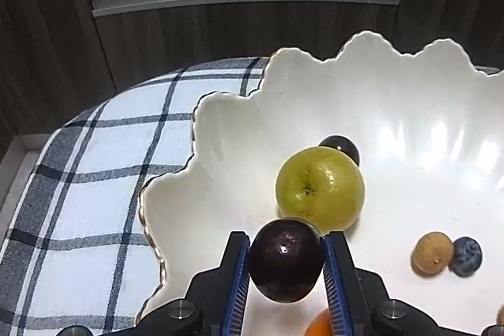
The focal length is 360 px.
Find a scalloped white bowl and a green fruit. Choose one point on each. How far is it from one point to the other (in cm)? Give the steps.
Scalloped white bowl: pixel (460, 150), depth ≈ 23.7 cm
Green fruit: pixel (321, 187), depth ≈ 17.5 cm
Offset across the image ≈ 11.0 cm
Depth offset = 23.7 − 17.5 = 6.2 cm
Total distance = √(offset across the image² + depth offset²) = √(11.0² + 6.2²) = 12.6 cm
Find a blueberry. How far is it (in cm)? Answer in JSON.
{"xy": [467, 253], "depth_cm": 17.7}
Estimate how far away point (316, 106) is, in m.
0.231
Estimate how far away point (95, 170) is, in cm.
23.4
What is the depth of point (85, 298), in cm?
17.2
